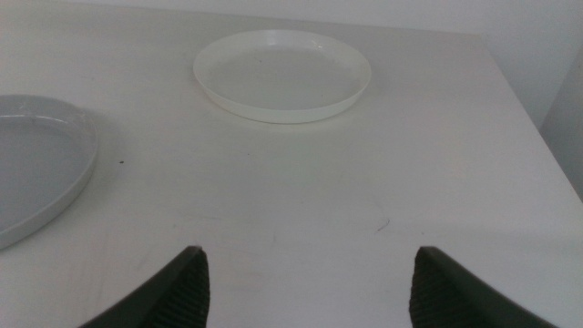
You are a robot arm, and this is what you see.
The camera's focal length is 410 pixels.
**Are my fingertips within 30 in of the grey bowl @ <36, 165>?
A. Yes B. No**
A.

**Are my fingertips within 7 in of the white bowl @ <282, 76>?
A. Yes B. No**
B.

